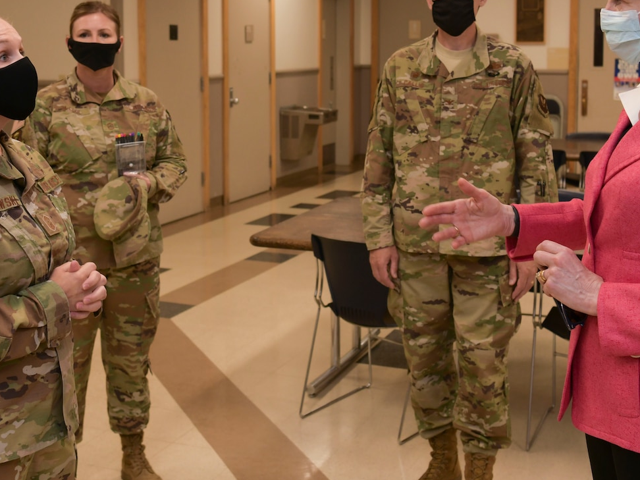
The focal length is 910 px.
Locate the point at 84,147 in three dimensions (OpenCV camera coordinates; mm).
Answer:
(-772, -305, 3005)

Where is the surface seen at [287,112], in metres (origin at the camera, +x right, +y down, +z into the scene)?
(-0.36, -1.42, 10.17)

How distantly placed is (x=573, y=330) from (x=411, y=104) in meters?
1.37

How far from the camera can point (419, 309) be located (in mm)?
2932

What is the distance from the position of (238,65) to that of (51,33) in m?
2.09

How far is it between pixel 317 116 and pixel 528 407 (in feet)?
22.3

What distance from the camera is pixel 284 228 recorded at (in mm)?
4070

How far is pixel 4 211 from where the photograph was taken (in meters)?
1.82

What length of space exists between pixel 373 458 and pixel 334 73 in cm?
870

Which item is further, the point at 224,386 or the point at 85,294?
the point at 224,386

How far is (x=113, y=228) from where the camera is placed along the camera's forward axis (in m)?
2.92

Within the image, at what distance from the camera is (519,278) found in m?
2.82

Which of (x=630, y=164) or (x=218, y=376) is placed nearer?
(x=630, y=164)

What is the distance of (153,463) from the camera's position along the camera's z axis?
3.49 metres

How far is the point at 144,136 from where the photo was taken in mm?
3133

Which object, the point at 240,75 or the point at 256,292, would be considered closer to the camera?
the point at 256,292

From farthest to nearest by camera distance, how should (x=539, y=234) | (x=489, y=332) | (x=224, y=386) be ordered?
(x=224, y=386) → (x=489, y=332) → (x=539, y=234)

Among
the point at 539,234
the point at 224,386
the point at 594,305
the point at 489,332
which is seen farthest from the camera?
the point at 224,386

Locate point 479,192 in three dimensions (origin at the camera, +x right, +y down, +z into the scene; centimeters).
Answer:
(32, -10, 183)

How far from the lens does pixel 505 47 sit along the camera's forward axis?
9.45 ft

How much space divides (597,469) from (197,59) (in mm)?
7197

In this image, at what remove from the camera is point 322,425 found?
151 inches

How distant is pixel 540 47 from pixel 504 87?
760 cm
